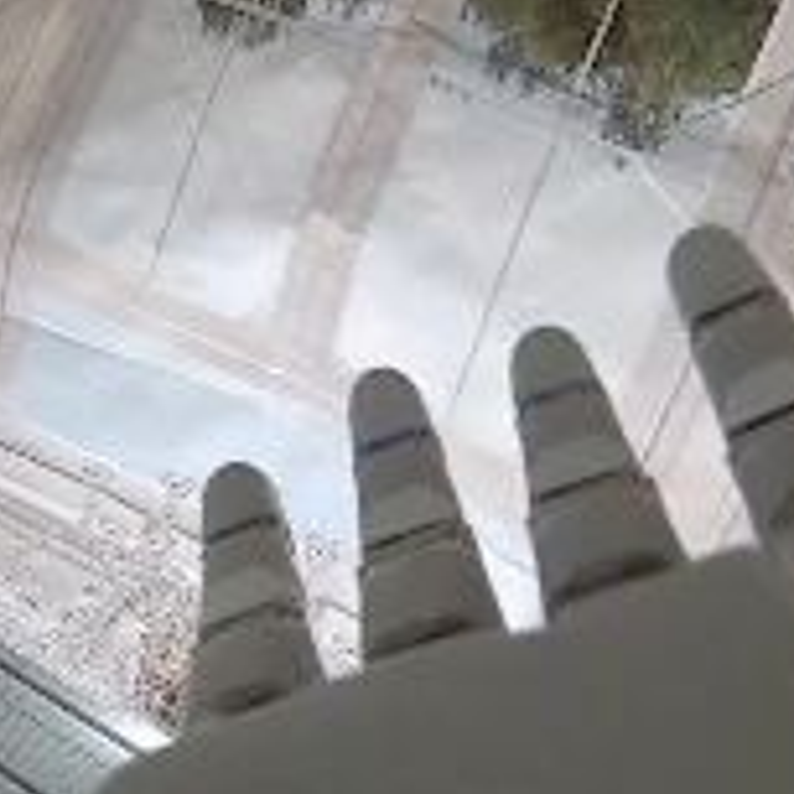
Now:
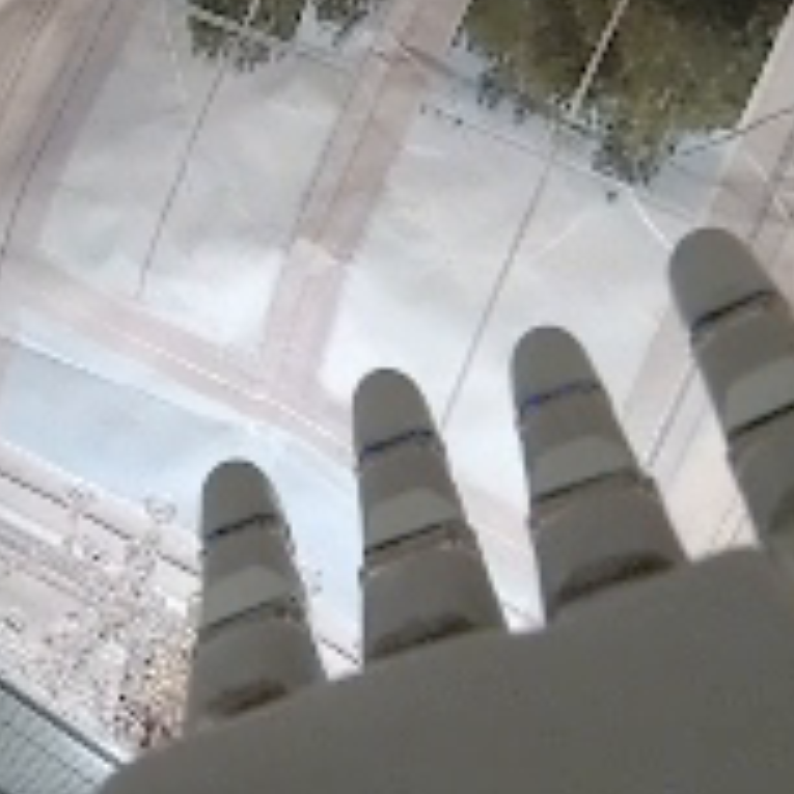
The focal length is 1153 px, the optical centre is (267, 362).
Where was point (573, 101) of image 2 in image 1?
[581, 71]
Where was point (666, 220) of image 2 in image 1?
[675, 186]
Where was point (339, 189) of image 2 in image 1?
[350, 163]
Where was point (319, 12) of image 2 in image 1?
out of view
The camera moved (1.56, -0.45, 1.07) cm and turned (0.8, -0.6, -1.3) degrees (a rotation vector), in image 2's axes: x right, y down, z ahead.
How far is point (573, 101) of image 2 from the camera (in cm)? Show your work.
Same point in image 1: (581, 71)
Lens distortion: small, but non-square pixels can throw off triangulation
Estimated depth ≈ 58.0 cm
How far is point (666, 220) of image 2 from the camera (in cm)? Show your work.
Same point in image 1: (675, 186)
Lens distortion: small, but non-square pixels can throw off triangulation
Estimated depth ≈ 56.1 cm
